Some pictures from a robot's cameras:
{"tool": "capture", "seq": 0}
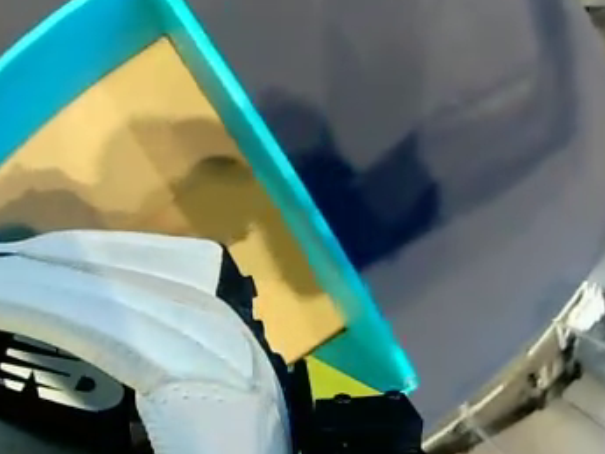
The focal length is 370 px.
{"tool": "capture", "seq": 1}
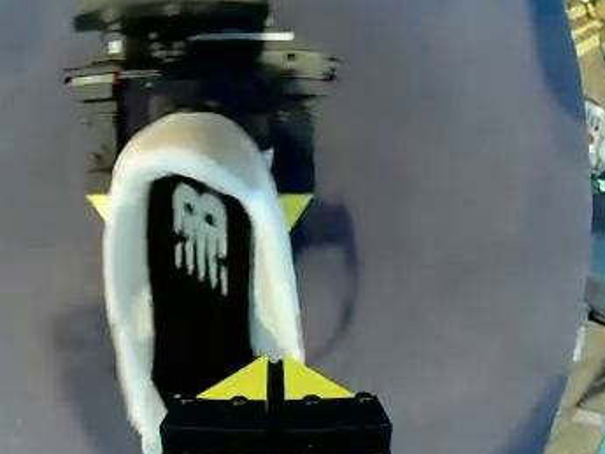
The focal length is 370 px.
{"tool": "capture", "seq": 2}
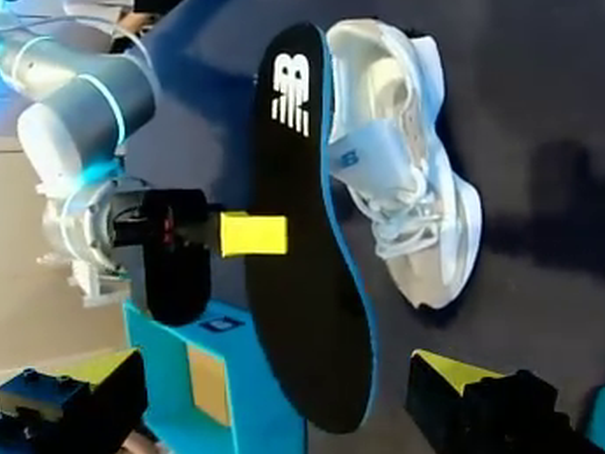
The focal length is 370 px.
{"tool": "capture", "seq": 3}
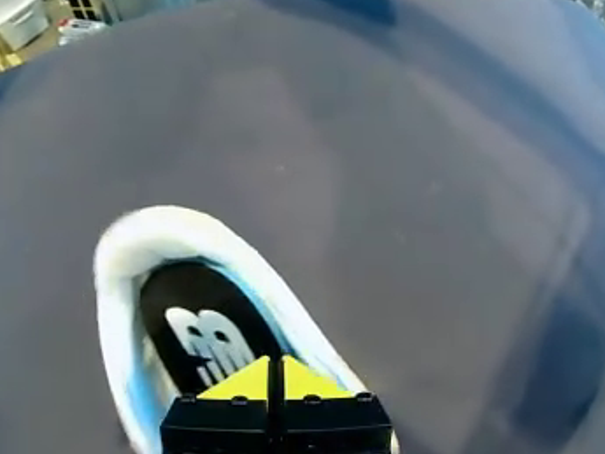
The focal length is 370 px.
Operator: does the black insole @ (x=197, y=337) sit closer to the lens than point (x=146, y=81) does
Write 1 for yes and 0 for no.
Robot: 1
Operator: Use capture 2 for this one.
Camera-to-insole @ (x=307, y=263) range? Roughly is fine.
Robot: 21cm
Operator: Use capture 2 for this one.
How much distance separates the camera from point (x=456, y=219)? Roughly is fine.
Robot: 31cm
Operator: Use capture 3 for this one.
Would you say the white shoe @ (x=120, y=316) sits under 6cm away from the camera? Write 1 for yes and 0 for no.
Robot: 0
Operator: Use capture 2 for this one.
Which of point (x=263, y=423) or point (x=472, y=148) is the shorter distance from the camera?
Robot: point (x=472, y=148)
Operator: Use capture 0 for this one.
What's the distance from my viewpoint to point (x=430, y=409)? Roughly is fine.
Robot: 45cm
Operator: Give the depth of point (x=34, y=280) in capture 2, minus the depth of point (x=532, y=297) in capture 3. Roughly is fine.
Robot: 164cm
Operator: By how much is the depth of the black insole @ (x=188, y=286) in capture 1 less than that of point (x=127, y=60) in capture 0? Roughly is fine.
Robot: 11cm
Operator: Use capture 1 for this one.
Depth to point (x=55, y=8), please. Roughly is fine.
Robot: 20cm
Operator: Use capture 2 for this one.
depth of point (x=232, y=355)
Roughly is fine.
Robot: 44cm
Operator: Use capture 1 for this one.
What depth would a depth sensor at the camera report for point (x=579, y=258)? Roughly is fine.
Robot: 30cm
